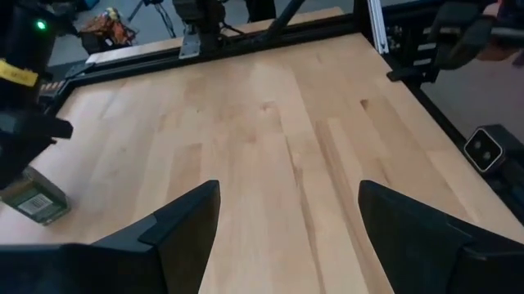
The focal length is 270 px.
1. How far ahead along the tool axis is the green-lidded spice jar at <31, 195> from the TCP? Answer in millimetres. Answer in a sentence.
To be level with the green-lidded spice jar at <31, 195>, the gripper must still advance 211 millimetres.
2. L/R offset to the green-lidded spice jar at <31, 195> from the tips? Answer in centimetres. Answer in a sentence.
The left/right displacement of the green-lidded spice jar at <31, 195> relative to the tool tip is 32.2 centimetres left.
